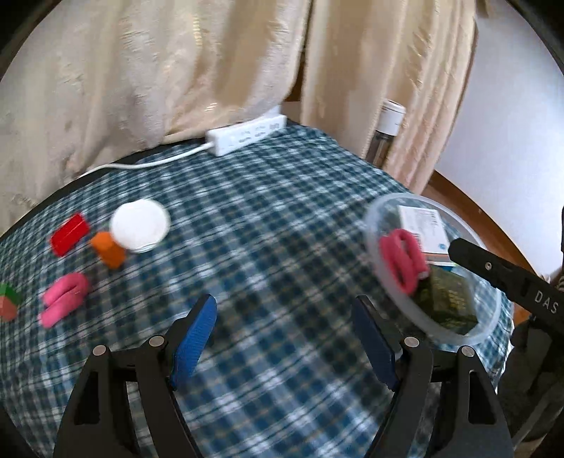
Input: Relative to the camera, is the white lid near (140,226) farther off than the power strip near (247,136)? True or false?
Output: False.
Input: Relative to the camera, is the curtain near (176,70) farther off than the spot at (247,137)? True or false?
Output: False.
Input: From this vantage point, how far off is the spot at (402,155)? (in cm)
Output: 96.2 centimetres.
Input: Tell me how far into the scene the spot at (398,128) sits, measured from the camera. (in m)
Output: 0.524 metres.
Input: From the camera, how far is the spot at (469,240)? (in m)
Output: 0.247 metres.
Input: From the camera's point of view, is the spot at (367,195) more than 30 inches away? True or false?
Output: False.
